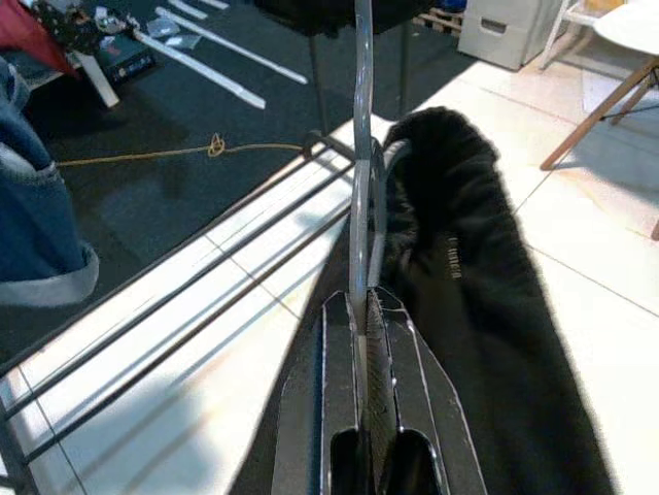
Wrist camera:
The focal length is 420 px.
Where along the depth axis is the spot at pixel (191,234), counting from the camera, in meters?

About 1.147m from the camera.

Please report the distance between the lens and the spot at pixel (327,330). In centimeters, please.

Roughly 8.3cm.

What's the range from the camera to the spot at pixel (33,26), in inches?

Close to 43.4in.

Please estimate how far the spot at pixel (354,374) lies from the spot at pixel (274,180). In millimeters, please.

Around 1214mm.

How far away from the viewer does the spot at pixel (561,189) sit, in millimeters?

Approximately 1261mm.

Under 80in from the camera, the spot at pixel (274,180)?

yes

